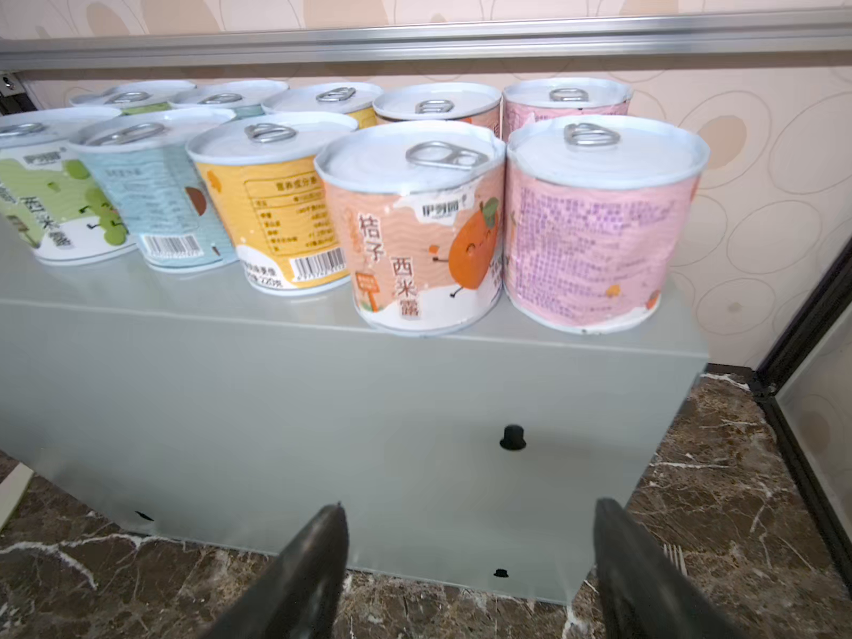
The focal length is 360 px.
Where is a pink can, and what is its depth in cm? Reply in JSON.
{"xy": [603, 178], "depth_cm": 11.5}
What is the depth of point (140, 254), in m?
0.21
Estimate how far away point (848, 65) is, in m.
0.36
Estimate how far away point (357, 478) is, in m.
0.25
